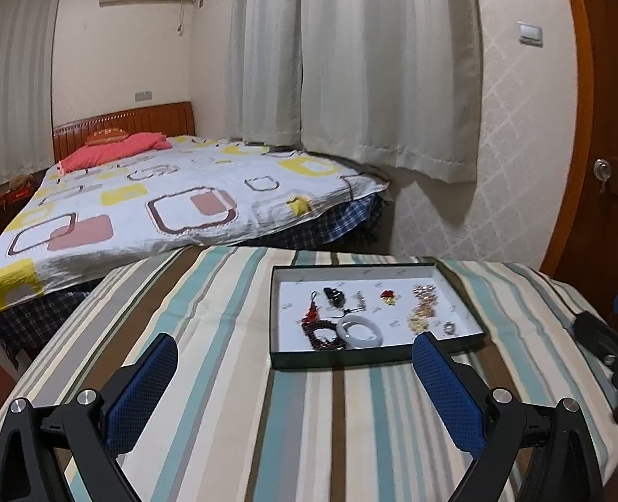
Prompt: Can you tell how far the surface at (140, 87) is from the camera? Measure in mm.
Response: About 1981 millimetres.

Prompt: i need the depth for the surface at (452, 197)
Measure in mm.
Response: About 982 millimetres.

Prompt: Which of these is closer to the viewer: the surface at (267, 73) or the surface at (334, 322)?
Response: The surface at (334, 322).

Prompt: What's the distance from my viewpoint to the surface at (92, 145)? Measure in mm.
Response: About 1615 millimetres.

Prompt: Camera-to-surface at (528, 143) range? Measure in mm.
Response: About 690 millimetres.

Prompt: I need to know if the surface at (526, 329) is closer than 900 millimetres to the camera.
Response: Yes.

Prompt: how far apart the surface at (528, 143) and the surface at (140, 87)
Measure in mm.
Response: About 2859 millimetres.

